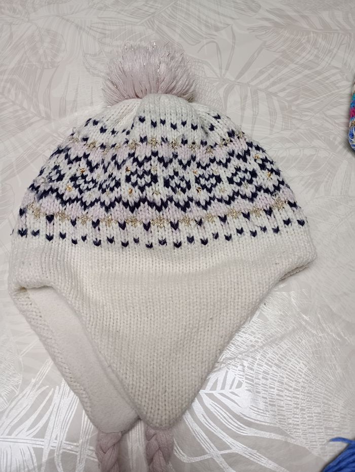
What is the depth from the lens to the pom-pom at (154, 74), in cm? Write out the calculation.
Edge pixels: (103, 84), (194, 80)
Real span across the view ≈ 8.2 cm
Apparent span = sqrt((194 - 103)^2 + (84 - 80)^2) = 91 px
Focal length ≈ 380 px
Depth = focal length * real span / apparent span = 380 * 8.2 / 91 = 34.2 cm
